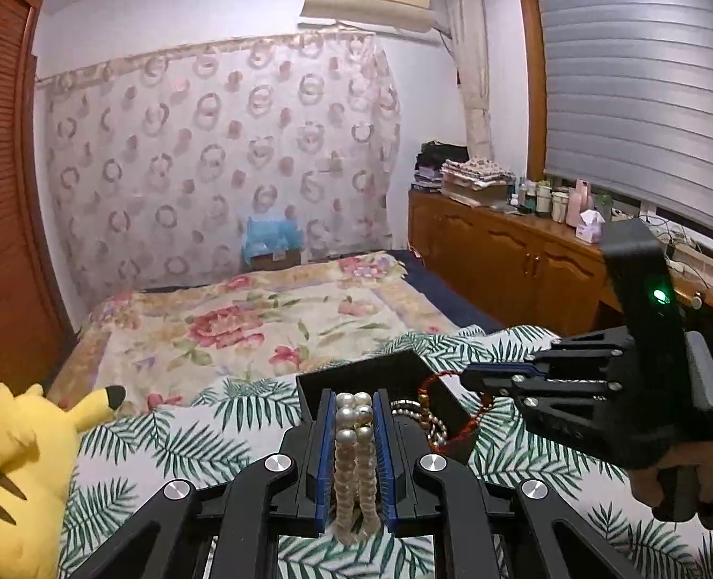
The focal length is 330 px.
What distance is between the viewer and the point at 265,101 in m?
1.71

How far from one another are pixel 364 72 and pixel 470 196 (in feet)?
3.52

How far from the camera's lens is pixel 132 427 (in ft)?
0.96

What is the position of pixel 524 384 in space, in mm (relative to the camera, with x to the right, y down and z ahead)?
(100, 55, 172)

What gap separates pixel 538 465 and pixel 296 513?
29.6 cm

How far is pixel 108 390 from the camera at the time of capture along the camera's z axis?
1.752 feet

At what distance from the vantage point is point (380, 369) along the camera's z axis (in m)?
0.34

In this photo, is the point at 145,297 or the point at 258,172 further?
the point at 258,172

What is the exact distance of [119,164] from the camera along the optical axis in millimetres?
1482

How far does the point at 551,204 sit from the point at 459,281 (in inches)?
28.72

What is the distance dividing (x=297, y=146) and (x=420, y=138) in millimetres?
862

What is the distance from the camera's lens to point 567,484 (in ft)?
0.75

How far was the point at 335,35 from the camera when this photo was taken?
165.7 centimetres

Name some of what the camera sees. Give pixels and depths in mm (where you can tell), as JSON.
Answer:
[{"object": "wooden cabinet", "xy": [517, 263], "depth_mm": 1478}, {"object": "box", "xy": [383, 376], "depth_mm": 339}, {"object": "floral cover", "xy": [259, 323], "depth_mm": 1069}, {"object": "white pearl necklace", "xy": [354, 457]}, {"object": "red cord bracelet", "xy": [455, 409]}, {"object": "yellow plush toy", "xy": [17, 484]}]

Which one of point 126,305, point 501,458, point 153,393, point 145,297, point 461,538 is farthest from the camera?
point 145,297

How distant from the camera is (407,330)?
3.326 ft

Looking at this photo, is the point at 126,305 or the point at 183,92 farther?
the point at 183,92

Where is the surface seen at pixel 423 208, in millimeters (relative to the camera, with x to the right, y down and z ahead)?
(447, -550, 2163)
